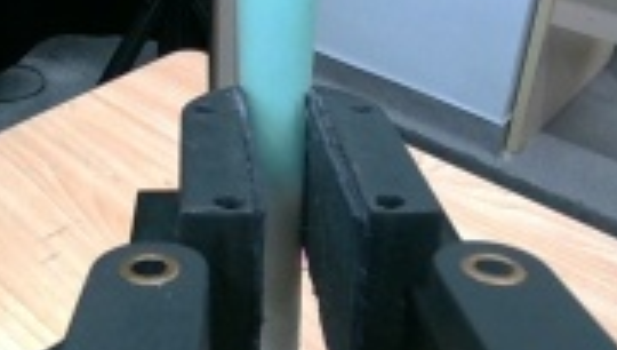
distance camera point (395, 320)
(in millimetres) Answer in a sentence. The depth is 82 mm.
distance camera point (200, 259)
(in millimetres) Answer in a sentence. The depth is 71 mm.
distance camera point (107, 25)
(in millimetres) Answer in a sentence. The depth is 1998 mm.
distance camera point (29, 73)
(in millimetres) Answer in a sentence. The depth is 1903 mm.
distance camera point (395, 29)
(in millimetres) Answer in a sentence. The depth is 1802 mm.
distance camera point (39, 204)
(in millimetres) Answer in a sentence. The depth is 568 mm.
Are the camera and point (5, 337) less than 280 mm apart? nope
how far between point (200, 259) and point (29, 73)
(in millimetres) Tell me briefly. Around 1994 mm.
